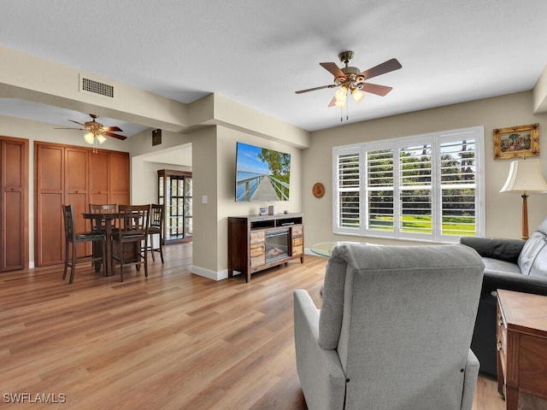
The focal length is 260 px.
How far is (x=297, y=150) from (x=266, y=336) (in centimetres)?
416

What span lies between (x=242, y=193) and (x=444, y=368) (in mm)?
3442

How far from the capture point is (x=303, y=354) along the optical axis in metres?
1.42

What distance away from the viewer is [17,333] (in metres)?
2.32

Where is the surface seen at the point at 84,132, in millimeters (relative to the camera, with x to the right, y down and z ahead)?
(-3742, -1427, 5172)

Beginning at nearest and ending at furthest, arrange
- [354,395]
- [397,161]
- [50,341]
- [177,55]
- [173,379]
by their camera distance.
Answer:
[354,395], [173,379], [50,341], [177,55], [397,161]

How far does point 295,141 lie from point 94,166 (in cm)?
417

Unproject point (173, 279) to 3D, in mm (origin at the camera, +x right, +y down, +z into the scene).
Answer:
(-1498, 1115, 3902)

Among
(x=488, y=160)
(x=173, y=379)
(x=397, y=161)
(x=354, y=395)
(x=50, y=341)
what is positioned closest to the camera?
(x=354, y=395)

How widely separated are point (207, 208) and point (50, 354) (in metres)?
2.44

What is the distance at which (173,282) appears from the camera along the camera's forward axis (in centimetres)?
378

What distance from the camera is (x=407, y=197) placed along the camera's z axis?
4.42 m

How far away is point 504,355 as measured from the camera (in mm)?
1261

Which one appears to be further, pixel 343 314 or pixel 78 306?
pixel 78 306

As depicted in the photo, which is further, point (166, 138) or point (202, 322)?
point (166, 138)

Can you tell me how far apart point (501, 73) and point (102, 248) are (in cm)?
584

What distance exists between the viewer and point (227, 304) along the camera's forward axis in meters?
2.98

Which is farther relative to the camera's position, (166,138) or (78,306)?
(166,138)

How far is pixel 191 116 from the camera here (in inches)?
154

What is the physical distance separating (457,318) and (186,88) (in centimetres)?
362

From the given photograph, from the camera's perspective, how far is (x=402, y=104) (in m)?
4.04

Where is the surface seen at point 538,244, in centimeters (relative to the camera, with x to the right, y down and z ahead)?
(232, 35, 230)

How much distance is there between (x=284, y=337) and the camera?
89.1 inches
